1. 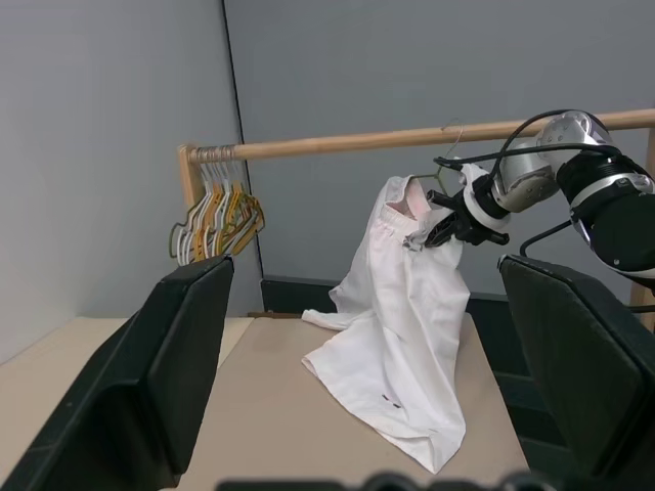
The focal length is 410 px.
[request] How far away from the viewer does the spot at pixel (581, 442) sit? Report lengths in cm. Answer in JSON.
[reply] {"estimate_cm": 7.2}
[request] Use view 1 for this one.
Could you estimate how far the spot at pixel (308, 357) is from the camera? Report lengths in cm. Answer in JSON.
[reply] {"estimate_cm": 59.1}
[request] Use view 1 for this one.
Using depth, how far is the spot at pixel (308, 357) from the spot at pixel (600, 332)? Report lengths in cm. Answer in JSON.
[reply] {"estimate_cm": 54.9}
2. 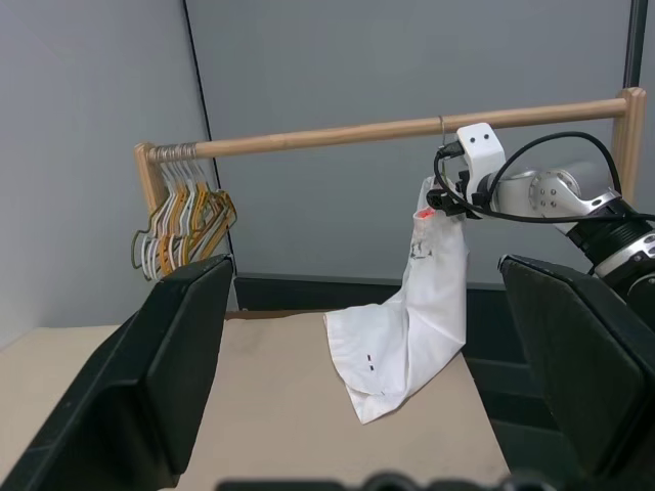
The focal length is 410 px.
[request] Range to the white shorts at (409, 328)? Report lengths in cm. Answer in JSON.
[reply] {"estimate_cm": 57.7}
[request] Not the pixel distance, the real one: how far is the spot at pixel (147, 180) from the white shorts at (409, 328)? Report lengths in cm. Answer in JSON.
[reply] {"estimate_cm": 51.5}
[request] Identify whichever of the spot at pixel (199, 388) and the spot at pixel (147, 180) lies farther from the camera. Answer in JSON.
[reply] {"estimate": "spot at pixel (147, 180)"}
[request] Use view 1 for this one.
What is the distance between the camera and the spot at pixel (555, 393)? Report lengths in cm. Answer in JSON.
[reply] {"estimate_cm": 8.0}
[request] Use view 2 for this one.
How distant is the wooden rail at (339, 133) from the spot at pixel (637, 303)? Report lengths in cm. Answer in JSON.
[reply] {"estimate_cm": 49.8}
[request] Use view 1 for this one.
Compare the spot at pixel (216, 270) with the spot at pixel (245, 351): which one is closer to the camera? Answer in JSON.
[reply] {"estimate": "spot at pixel (216, 270)"}
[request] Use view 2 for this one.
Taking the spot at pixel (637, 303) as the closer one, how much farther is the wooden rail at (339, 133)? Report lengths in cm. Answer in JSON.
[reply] {"estimate_cm": 37.5}
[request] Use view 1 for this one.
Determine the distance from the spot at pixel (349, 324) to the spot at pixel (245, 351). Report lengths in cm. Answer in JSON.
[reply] {"estimate_cm": 17.2}
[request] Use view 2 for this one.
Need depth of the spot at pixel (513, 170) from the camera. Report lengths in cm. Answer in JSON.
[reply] {"estimate_cm": 45.7}
